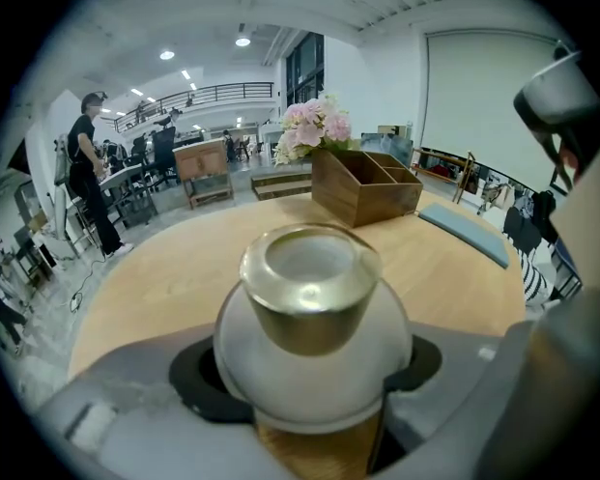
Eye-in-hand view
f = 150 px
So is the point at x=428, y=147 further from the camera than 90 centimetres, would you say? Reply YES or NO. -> YES
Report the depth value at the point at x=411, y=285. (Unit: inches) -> 5.1
